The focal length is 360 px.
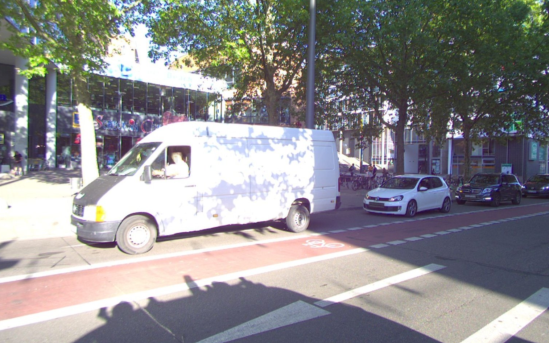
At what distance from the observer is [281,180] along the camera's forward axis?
8580 mm

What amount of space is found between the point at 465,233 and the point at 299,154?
4.52 meters

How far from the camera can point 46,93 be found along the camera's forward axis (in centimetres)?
3395

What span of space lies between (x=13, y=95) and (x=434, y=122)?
38.6 m

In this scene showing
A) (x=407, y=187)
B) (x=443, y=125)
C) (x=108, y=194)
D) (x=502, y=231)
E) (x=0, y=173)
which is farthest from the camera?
(x=443, y=125)

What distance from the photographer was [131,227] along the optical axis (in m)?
6.41

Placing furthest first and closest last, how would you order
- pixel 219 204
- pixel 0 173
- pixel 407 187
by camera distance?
1. pixel 0 173
2. pixel 407 187
3. pixel 219 204

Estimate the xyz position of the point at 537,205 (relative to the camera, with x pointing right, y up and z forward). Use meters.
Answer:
(12.24, -1.54, 16.74)

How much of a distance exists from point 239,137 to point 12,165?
84.0 ft

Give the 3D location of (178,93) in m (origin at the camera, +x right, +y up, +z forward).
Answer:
(-12.63, 9.90, 47.43)

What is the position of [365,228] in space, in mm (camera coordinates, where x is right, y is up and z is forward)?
(2385, -1436, 9400)

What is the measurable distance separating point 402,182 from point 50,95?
110ft

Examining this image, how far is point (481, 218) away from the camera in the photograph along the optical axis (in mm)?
11534

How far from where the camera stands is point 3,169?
25.5m

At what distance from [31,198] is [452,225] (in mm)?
15472

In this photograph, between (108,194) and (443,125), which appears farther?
(443,125)

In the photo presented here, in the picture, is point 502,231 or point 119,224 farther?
point 502,231

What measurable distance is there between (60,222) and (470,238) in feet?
32.5

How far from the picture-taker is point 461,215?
12.5 metres

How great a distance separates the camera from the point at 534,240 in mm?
7946

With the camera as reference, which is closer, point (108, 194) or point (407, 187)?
point (108, 194)

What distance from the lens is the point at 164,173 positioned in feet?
22.9

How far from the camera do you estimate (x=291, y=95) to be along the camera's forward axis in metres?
18.2
